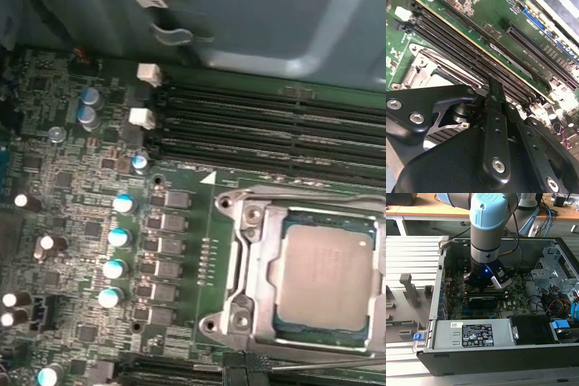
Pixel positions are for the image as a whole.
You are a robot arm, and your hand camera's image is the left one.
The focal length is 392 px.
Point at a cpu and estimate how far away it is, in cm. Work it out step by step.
Position in the image: (322, 276)
Endpoints: (270, 269), (371, 286)
Size in the image = sqrt((371 - 270)^2 + (286 - 269)^2) = 102 px
Physical size ≈ 4.6 cm
Distance from the camera = focal length * physical size / size in the image = 392 * 4.6 / 102 = 17.7 cm
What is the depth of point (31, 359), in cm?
17.2
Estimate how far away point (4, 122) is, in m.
0.17
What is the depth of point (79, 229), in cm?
18.0
